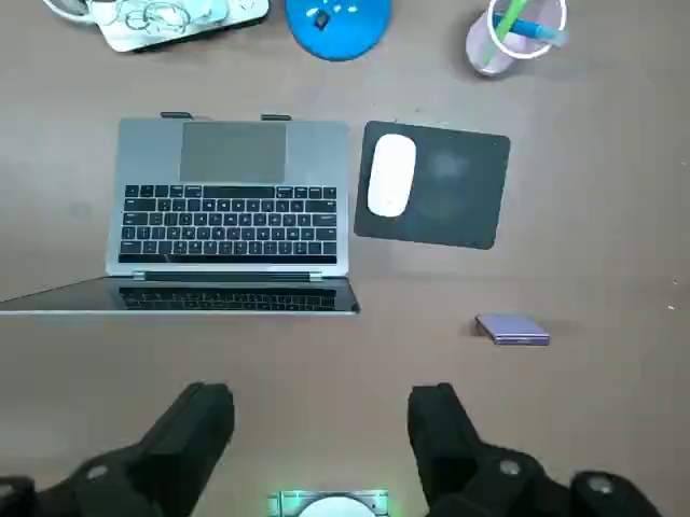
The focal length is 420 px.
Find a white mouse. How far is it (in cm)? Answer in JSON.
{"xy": [390, 179], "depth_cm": 57.3}
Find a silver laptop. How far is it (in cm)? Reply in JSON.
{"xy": [233, 210], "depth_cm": 53.7}
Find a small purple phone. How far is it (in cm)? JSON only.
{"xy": [514, 329], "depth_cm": 57.1}
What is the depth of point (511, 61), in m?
0.529
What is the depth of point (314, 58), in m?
0.566
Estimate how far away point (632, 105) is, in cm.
58.1
